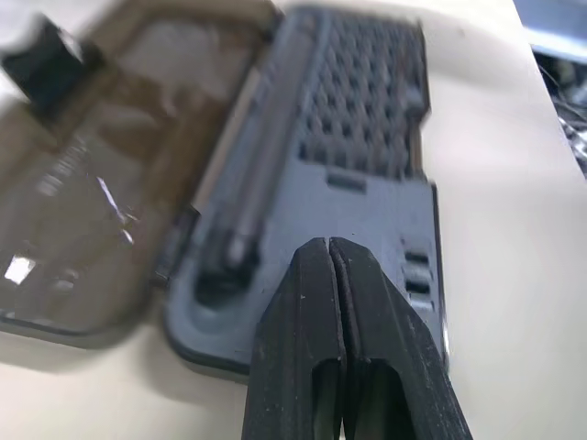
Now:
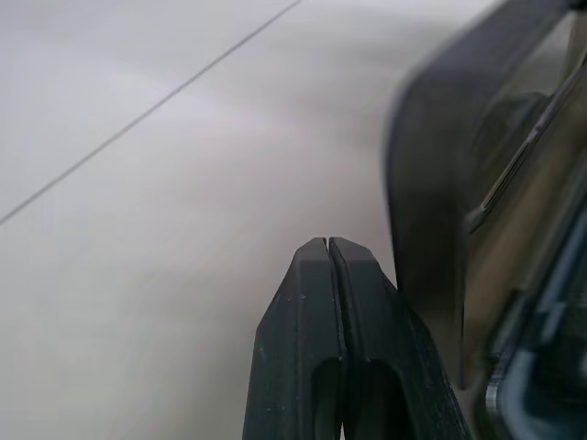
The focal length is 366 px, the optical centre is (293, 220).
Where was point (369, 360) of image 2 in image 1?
on the gripper
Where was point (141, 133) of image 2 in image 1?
out of view
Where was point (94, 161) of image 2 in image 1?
out of view
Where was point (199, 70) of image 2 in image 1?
out of view
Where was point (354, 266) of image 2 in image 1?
on the gripper
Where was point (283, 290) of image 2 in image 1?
on the gripper
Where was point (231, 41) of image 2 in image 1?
out of view
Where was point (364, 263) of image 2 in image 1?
on the gripper
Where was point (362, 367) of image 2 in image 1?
on the gripper
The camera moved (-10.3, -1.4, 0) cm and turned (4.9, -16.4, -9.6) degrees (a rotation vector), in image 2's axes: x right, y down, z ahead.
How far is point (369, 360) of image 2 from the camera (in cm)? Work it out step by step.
Same point in image 1: it moves with the camera, so can't triangulate
Estimated depth ≈ 5.8 cm
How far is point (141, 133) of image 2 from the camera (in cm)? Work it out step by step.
Same point in image 1: out of view, so can't triangulate
Estimated depth ≈ 19.4 cm
